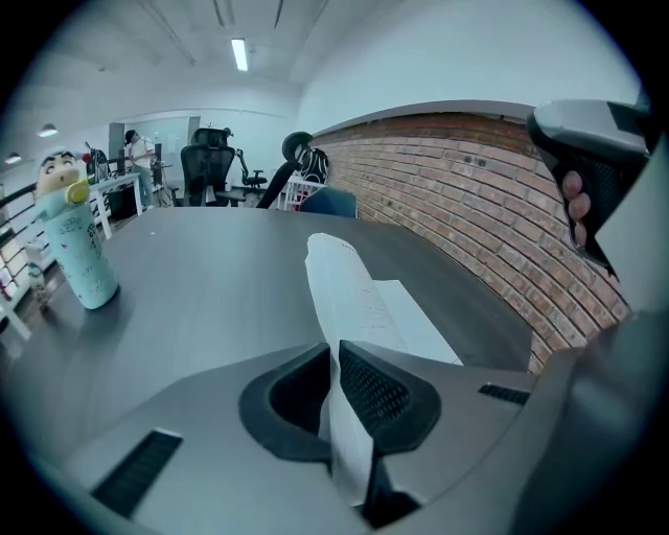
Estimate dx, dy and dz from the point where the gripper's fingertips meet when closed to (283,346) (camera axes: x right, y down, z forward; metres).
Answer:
(-0.067, 0.044, 0.063)

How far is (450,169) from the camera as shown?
625 millimetres

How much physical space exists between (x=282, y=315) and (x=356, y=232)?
18.10 inches

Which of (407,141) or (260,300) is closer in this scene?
(260,300)

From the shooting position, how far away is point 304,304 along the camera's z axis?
0.238 meters

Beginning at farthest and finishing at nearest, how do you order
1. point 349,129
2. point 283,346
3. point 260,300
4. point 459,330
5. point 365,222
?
point 349,129, point 365,222, point 459,330, point 260,300, point 283,346

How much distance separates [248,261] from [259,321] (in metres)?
0.145

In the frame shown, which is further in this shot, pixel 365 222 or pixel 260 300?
pixel 365 222

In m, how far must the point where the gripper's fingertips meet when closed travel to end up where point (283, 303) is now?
0.144

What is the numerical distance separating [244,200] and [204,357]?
133.0 centimetres

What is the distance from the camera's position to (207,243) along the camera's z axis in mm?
305

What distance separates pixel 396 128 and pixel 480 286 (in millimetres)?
1133

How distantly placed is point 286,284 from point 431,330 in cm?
26.9

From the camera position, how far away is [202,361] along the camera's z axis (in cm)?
12.7

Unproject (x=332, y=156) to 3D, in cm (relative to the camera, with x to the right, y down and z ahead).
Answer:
(-0.8, -137.0, 176.4)

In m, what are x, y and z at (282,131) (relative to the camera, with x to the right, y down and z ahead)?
(-1.355, -3.587, 3.390)

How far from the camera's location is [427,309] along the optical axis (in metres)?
0.297

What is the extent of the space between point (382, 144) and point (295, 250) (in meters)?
1.201

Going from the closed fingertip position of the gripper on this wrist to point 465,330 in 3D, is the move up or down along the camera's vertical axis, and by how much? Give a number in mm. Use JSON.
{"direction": "down", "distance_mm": 85}

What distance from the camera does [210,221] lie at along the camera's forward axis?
15.84 inches

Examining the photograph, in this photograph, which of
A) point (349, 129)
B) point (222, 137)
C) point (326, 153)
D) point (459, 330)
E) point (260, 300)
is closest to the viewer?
point (260, 300)

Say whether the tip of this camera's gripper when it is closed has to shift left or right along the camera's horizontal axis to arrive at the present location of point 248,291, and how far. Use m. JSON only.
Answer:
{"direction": "left", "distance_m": 0.141}

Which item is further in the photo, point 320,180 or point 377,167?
point 320,180

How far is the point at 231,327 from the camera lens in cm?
17.2

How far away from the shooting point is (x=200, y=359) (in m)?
0.127

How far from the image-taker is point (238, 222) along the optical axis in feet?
1.432

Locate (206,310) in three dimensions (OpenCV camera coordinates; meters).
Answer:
(-0.173, 0.062, 0.178)
